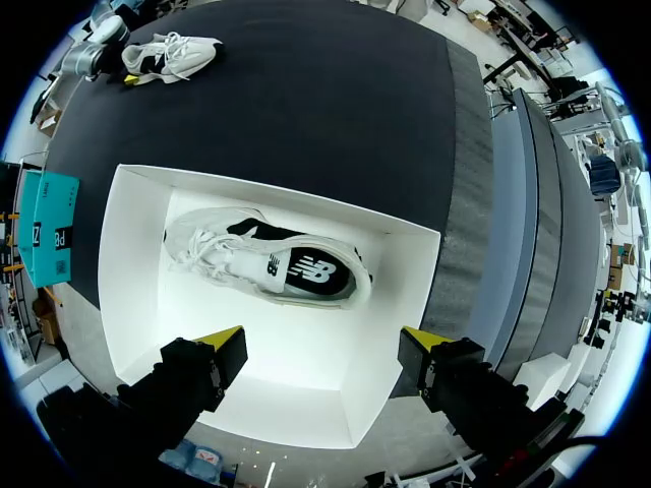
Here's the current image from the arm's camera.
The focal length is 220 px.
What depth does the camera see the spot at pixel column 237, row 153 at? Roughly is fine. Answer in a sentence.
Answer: Looking through the camera, the spot at pixel column 237, row 153 is about 30 centimetres away.
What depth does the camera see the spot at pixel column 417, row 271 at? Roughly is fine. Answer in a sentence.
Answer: Looking through the camera, the spot at pixel column 417, row 271 is about 21 centimetres away.
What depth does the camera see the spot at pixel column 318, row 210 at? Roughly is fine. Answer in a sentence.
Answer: Looking through the camera, the spot at pixel column 318, row 210 is about 25 centimetres away.
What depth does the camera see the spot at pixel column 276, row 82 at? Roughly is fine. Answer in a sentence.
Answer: Looking through the camera, the spot at pixel column 276, row 82 is about 30 centimetres away.
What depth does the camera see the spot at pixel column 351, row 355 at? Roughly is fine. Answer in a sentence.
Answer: Looking through the camera, the spot at pixel column 351, row 355 is about 33 centimetres away.
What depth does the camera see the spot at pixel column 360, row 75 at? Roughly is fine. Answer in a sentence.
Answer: Looking through the camera, the spot at pixel column 360, row 75 is about 31 centimetres away.
